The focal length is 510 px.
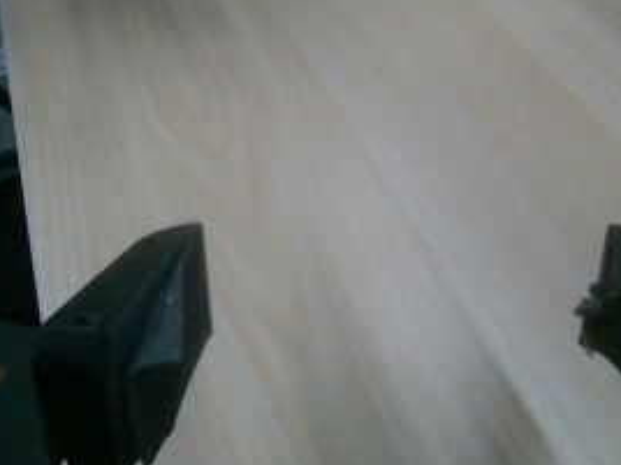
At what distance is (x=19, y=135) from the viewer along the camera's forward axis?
7.36 inches

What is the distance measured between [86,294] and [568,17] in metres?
0.215

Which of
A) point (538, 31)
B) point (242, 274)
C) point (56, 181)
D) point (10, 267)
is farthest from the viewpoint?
point (10, 267)

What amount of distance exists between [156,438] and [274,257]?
7.9 centimetres

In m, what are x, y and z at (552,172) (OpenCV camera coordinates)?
(0.081, -0.020, 0.160)

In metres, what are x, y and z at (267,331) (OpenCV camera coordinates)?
(-0.011, 0.027, 0.140)

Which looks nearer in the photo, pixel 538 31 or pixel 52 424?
pixel 52 424

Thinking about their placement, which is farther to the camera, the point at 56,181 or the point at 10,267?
the point at 10,267

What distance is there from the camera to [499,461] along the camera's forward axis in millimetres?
117

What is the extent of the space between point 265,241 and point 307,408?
0.051 metres

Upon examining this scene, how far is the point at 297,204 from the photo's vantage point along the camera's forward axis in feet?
0.530

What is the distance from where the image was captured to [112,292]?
2.94 inches

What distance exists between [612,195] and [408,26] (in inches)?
4.21

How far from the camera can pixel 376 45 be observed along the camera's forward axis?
0.200 meters

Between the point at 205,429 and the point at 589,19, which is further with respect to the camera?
the point at 589,19

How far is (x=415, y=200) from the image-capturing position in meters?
0.159

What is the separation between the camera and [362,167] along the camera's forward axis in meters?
0.167

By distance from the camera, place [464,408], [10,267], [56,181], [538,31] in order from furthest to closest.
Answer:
[10,267] > [538,31] > [56,181] > [464,408]

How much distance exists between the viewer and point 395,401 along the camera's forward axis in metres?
0.127

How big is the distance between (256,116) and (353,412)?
10.8 cm

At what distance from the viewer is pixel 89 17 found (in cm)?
22.2

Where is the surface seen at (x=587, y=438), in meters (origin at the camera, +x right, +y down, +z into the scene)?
(0.067, 0.050, 0.118)

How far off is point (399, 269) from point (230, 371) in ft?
0.179
